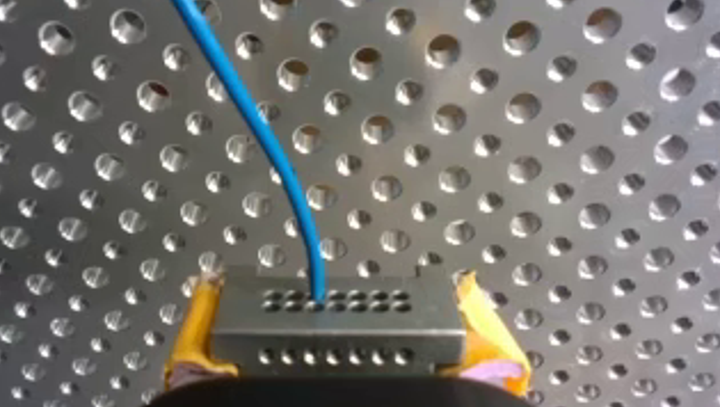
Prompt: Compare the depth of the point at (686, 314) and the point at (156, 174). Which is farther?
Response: the point at (686, 314)

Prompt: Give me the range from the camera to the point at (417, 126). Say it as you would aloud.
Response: twenty centimetres

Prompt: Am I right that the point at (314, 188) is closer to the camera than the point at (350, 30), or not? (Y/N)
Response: N

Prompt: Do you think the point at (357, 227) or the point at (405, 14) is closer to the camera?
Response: the point at (405, 14)

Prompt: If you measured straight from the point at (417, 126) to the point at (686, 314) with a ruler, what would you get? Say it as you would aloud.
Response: twelve centimetres

